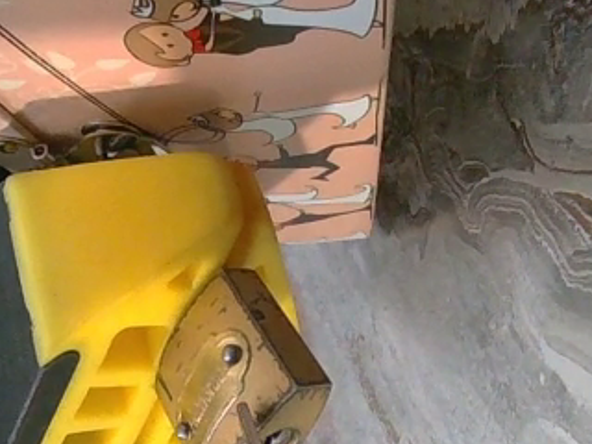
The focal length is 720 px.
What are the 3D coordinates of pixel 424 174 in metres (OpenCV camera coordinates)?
(0.038, -0.014, 0.218)

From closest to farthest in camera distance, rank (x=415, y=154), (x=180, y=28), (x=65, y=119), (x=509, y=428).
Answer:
(x=180, y=28), (x=65, y=119), (x=509, y=428), (x=415, y=154)

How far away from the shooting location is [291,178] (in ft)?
0.580

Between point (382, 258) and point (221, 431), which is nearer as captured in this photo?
point (221, 431)

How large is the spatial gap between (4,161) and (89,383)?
0.182ft

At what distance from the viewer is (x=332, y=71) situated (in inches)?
4.98

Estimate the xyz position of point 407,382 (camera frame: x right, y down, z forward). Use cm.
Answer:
(3.7, 5.3, 23.4)

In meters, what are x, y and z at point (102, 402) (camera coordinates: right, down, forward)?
(-0.034, 0.031, 0.123)

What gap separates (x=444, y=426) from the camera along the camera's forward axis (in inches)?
7.99

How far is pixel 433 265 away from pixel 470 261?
0.085 ft

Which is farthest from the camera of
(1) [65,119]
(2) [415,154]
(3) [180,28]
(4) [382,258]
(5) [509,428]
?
(4) [382,258]

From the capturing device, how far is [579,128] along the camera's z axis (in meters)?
0.140

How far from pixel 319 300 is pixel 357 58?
23.9 cm

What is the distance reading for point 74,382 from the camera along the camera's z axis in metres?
0.114

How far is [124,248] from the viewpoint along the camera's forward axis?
0.113 meters

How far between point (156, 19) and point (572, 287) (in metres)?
0.092

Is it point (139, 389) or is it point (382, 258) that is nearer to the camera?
point (139, 389)

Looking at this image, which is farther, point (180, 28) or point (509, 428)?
point (509, 428)

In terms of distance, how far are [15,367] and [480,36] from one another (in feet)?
0.434

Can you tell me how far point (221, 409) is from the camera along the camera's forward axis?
11.0cm

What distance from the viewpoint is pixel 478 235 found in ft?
0.600

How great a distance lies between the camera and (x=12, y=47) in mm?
108

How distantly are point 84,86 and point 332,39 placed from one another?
0.041 m
